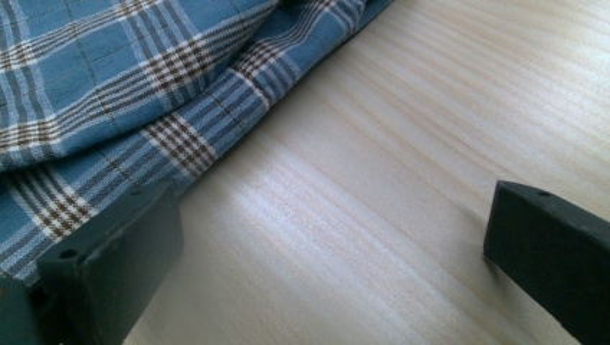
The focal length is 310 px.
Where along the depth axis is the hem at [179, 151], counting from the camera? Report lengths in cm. 9.0 cm
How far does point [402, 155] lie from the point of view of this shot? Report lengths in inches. 4.3 in
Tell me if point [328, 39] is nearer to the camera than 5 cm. No
